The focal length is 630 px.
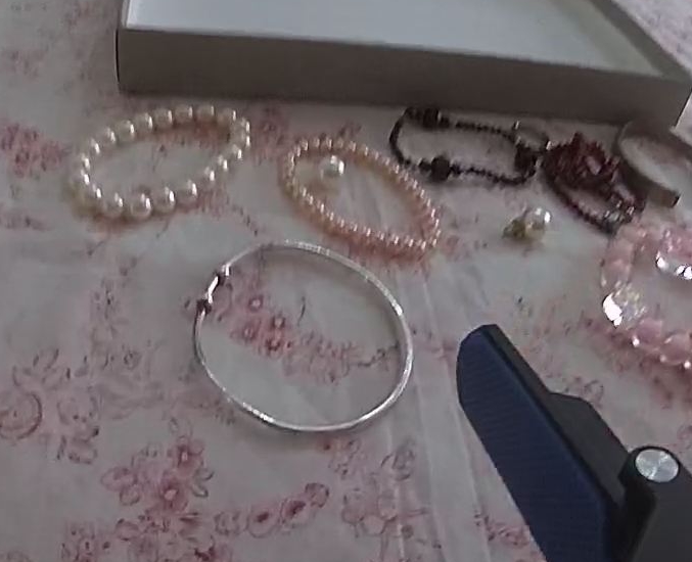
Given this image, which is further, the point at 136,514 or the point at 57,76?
the point at 57,76

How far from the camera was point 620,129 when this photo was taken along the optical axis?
31.9 cm

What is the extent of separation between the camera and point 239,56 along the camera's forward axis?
25.9 centimetres

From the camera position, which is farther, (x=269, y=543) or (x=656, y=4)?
(x=656, y=4)

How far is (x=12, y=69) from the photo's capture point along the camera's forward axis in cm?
26.0

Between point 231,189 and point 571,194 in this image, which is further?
point 571,194

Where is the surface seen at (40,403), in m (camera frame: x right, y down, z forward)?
(-0.085, 0.038, 0.163)

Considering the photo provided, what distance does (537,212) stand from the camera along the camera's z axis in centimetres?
25.2

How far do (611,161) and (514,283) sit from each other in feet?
0.358

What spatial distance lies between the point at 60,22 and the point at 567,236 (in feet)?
0.925

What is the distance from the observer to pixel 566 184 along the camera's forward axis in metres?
0.285

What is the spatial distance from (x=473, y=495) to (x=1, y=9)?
341 mm

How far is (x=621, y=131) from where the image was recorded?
317mm

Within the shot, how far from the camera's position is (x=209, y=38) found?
249mm

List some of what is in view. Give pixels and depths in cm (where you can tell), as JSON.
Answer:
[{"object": "small pearl earring", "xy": [527, 224], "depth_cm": 24.9}, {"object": "white pearl bracelet", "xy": [157, 160]}, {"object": "garnet strand", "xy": [592, 181]}, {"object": "silver bangle", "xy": [301, 339]}, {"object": "pink pearl bracelet", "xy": [357, 196]}, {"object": "dark bead bracelet", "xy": [464, 150]}]

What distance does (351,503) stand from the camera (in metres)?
0.168

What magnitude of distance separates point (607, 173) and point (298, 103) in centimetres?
15.7

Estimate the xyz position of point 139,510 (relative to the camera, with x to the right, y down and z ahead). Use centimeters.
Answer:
(-5.0, 6.2, 15.2)
